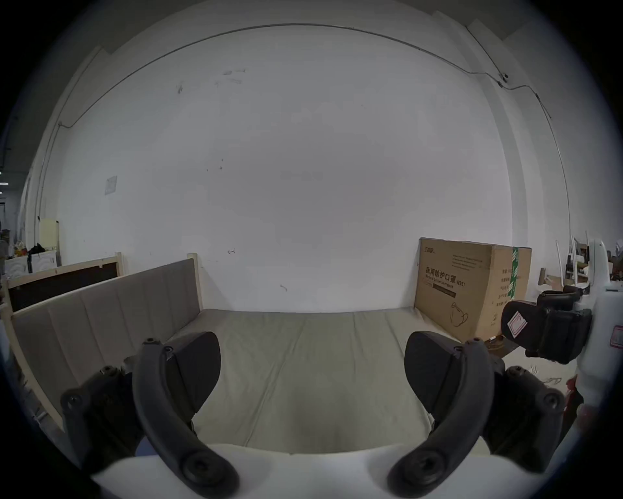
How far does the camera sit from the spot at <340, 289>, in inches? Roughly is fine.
45 in
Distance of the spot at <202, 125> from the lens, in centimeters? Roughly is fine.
97 cm
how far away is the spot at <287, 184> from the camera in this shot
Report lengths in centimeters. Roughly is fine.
106 cm
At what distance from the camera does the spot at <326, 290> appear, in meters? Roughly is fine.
1.15 m
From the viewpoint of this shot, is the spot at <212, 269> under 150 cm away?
Yes
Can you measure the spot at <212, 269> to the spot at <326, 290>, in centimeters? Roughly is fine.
76 cm
